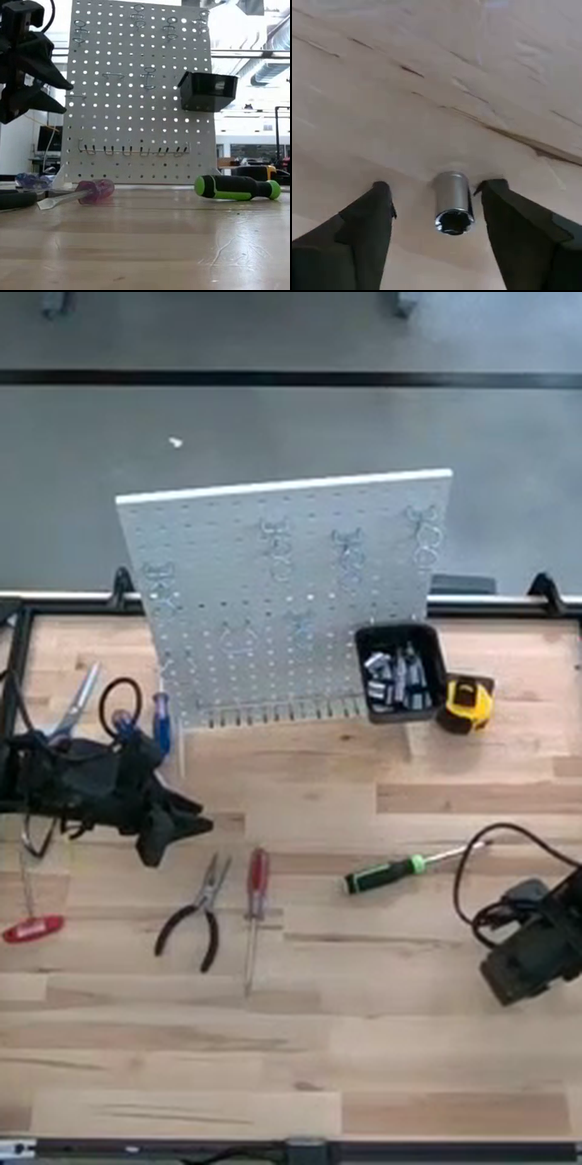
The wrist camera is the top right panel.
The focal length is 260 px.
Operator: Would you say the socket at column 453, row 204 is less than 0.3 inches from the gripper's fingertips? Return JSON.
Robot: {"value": false}
